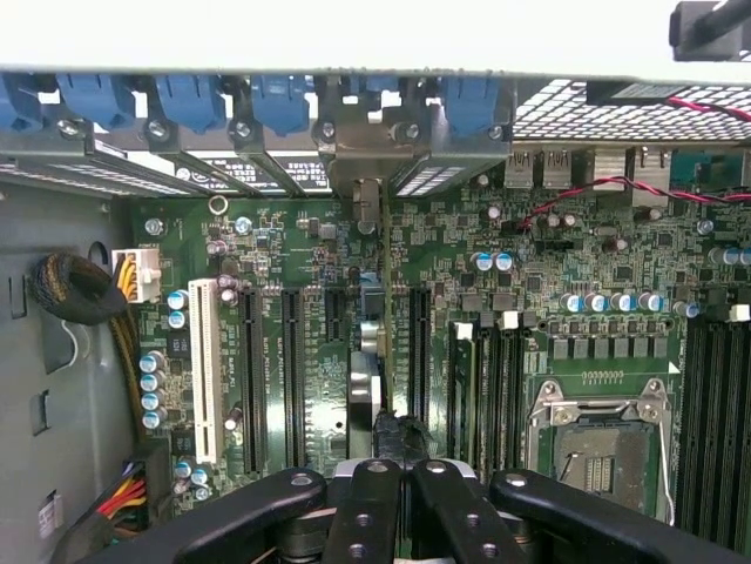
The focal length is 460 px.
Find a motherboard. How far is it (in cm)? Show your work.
Position in the image: (533, 341)
Edge pixels: (139, 325), (686, 338)
Size in pixels = √((686 − 139)² + (338 − 325)²) = 547 px
Actual size ≈ 27.4 cm
Depth = focal length × actual size ÷ size in pixels = 460 × 27.4 ÷ 547 = 23.0 cm
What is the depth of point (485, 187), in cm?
22.1
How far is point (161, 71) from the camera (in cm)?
7.1
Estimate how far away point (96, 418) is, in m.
0.198
